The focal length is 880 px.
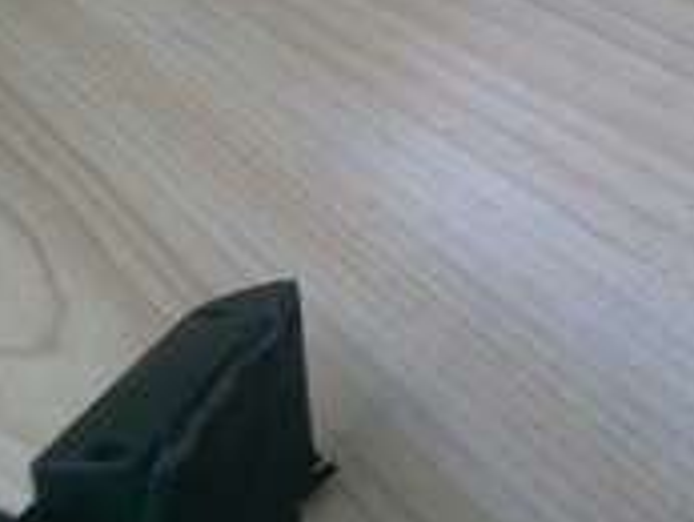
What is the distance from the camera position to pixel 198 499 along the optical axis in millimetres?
68

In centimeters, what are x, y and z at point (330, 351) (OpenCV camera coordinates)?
(-0.1, 1.1, 11.3)

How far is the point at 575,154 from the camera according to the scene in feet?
0.40

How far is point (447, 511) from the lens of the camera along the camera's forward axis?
0.10m

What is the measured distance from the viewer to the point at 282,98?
0.444 feet

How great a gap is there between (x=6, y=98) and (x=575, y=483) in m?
0.10

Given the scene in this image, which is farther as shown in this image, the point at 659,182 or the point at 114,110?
the point at 114,110

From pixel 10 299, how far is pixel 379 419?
0.172ft

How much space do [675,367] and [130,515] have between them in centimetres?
6.7

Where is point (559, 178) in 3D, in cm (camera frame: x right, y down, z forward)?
(3.0, -1.2, 11.9)

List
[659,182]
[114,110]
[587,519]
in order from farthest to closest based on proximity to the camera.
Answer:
[114,110] > [659,182] > [587,519]

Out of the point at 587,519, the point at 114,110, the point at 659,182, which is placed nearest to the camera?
the point at 587,519

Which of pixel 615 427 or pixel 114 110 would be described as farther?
pixel 114 110

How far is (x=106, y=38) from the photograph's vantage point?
0.486 feet

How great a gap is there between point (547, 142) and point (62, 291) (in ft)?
0.22

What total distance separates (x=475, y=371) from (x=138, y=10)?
0.08 meters

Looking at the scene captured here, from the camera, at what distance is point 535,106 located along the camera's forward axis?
12.6 centimetres

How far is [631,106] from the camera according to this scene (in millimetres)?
123

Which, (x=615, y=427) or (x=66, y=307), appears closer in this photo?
(x=615, y=427)

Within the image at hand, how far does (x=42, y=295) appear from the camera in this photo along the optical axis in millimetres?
126

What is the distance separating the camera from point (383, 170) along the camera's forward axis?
0.13 meters

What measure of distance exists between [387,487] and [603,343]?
0.03 metres

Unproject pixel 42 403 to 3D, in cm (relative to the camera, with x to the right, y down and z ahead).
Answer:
(-3.6, 1.8, 11.8)
